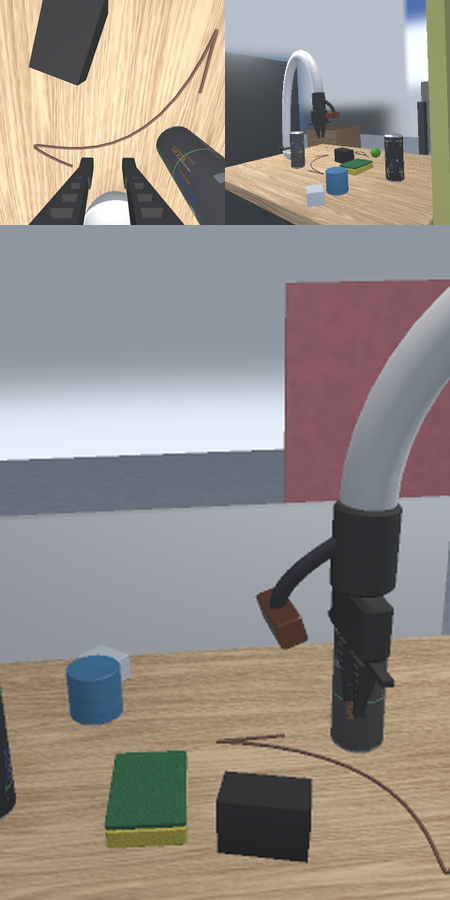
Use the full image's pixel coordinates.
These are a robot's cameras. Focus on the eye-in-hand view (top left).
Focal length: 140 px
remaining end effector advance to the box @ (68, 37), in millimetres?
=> About 48 millimetres.
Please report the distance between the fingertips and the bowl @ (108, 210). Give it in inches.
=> Around 7.5 inches, I'd say.
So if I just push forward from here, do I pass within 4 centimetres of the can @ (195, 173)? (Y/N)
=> N
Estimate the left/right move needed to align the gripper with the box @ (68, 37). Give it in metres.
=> Close to 0.031 metres left.
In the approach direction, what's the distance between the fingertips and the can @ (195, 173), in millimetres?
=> Still 17 millimetres.
